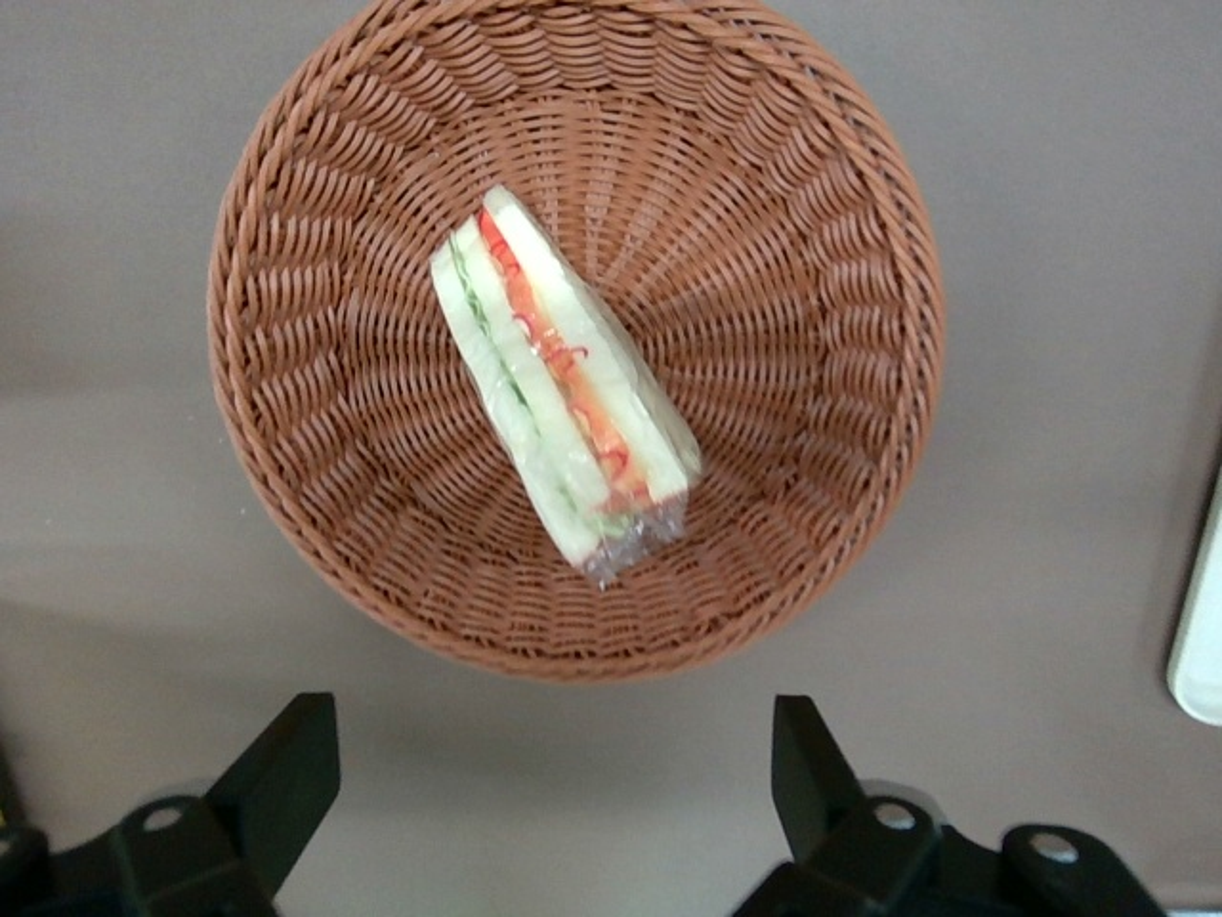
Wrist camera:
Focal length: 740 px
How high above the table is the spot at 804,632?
0 mm
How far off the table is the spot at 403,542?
28 mm
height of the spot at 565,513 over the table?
124 mm
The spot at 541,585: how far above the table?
21 mm
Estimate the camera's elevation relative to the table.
345 mm
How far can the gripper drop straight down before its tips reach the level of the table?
210 mm
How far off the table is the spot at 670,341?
18 mm
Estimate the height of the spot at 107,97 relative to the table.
0 mm
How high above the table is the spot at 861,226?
47 mm
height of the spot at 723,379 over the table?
17 mm
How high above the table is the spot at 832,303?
18 mm
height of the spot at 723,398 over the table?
17 mm
